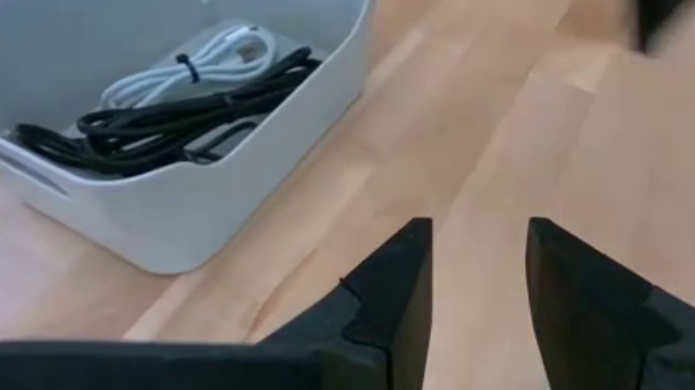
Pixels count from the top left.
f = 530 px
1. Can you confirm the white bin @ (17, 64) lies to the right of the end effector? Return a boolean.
False
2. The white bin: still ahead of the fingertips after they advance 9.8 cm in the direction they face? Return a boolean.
True
